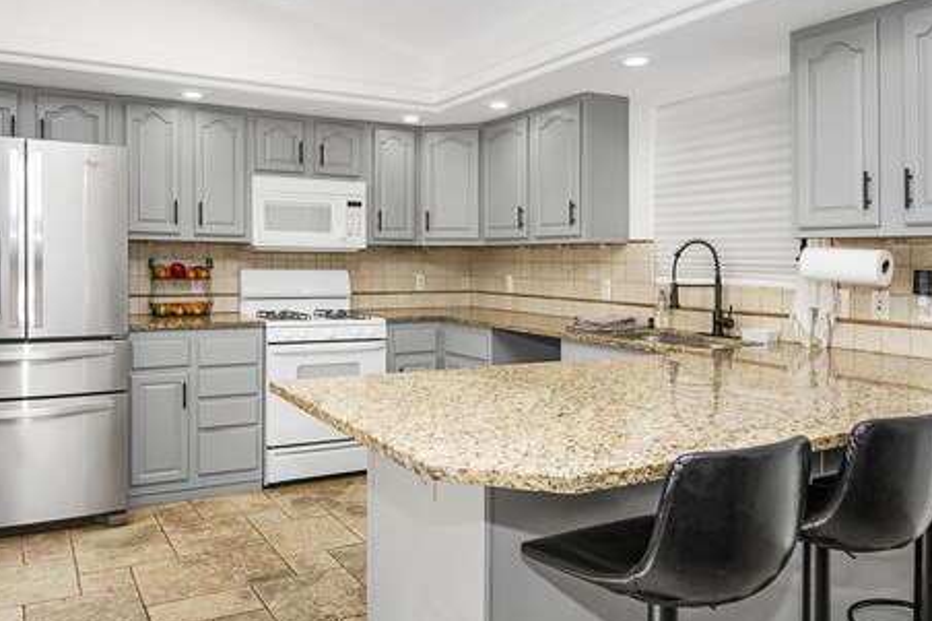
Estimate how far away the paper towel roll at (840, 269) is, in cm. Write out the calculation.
Edges: (798, 261), (893, 269)
True span ≈ 37.6 cm
Span in pixels = √((893 − 798)² + (269 − 261)²) = 95 px
Focal length ≈ 790 px
Distance = focal length × true span ÷ span in pixels = 790 × 37.6 ÷ 95 = 312.7 cm
